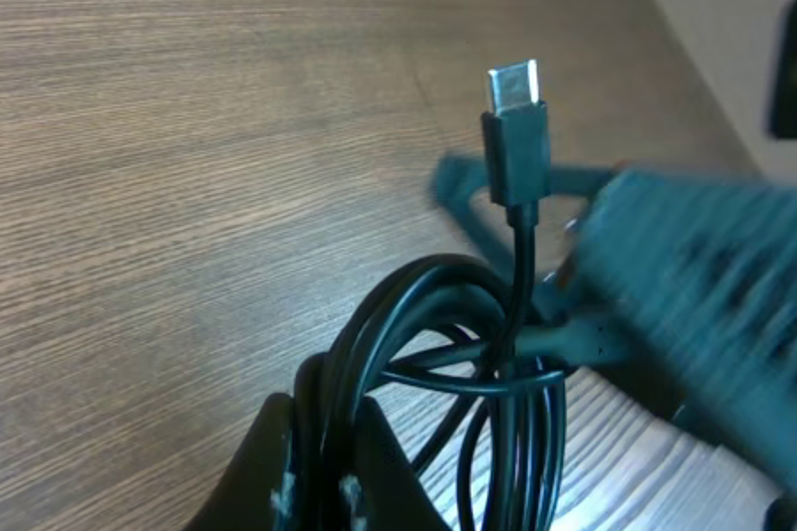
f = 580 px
In camera coordinates, the smaller connector has a depth of 11.5 cm.
At its longest, the smaller connector measures roughly 2.9 cm.
The estimated width of the smaller connector is 1.3 cm.
